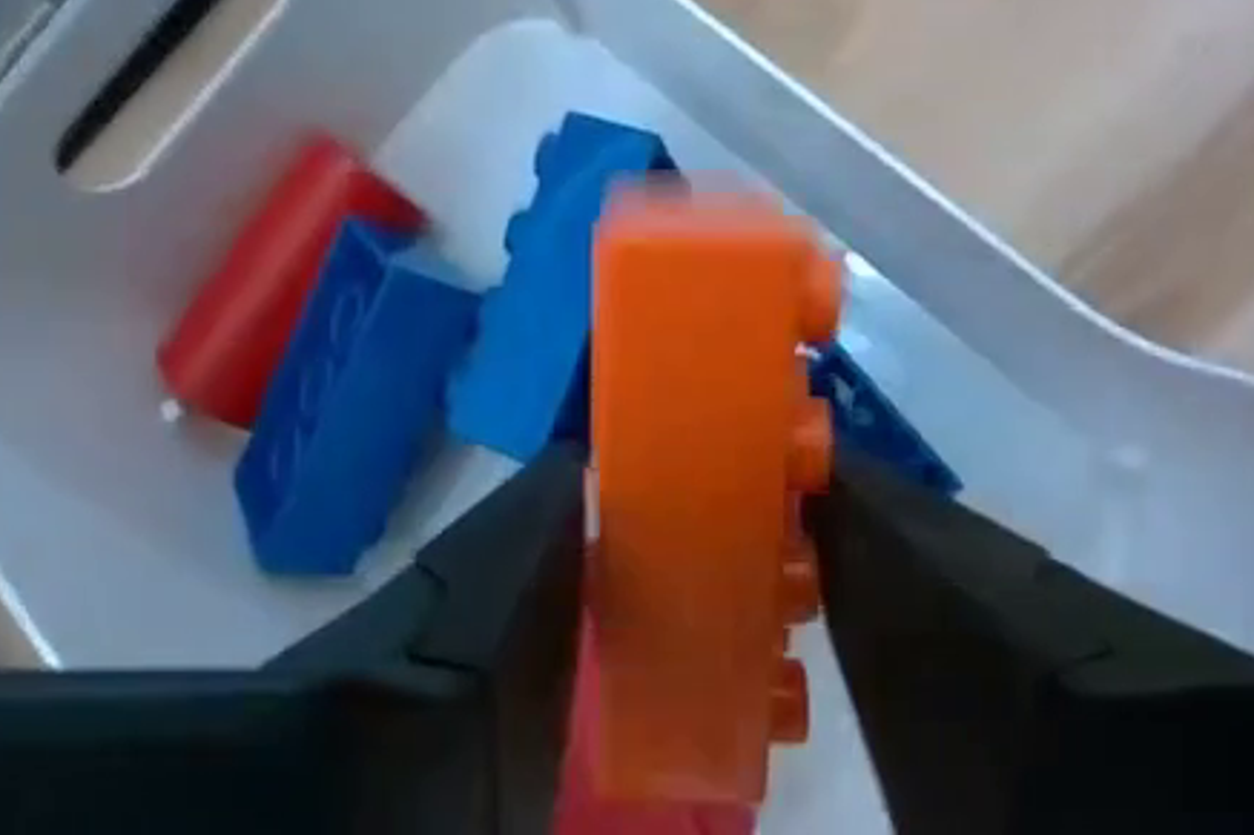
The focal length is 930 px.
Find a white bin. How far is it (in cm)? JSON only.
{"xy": [1031, 362], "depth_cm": 17.5}
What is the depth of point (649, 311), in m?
0.09
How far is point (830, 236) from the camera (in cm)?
19.1
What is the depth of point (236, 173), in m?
0.19
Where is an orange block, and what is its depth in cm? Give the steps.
Position in the image: (693, 492)
Endpoints: (589, 506), (800, 520)
Apparent span = sqrt((800 - 589)**2 + (520 - 506)**2) = 211 px
True span ~ 2.2 cm
Distance = focal length * true span / apparent span = 930 * 2.2 / 211 = 9.7 cm
